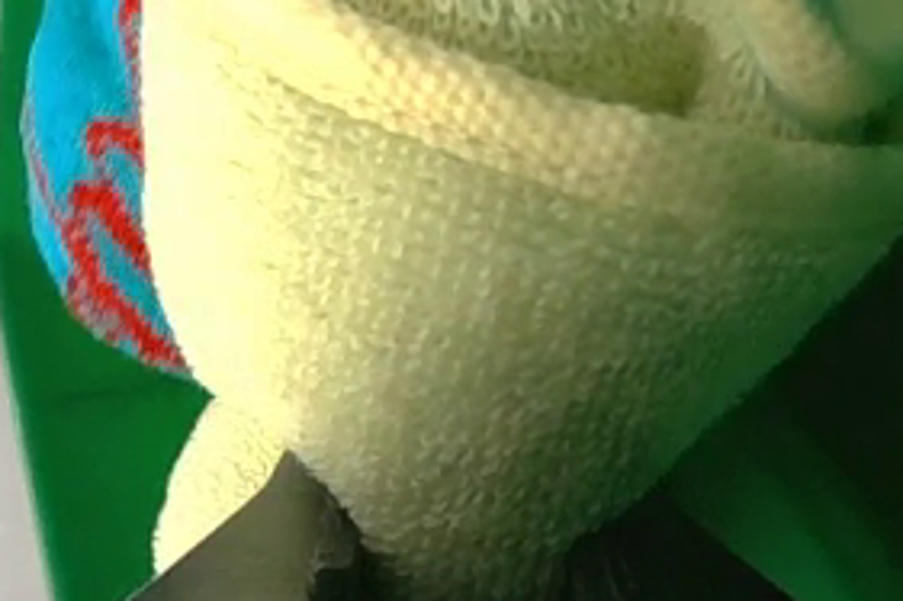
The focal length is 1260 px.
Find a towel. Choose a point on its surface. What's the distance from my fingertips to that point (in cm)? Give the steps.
Where the fingertips would meet: pixel (470, 422), depth ≈ 14.9 cm
Towel: pixel (525, 139), depth ≈ 7.9 cm
Ahead = object depth - fingertip depth = 7.9 - 14.9 = -7.0 cm
Right of the fingertips ≈ 0.4 cm
Down from the fingertips ≈ -2.7 cm
Straight-line distance = √(ahead² + right² + down²) = √((-7.0)² + 0.4² + (-2.7)²) = 7.5 cm
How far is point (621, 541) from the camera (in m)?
0.098
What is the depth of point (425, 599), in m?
0.104
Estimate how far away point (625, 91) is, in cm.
8.7
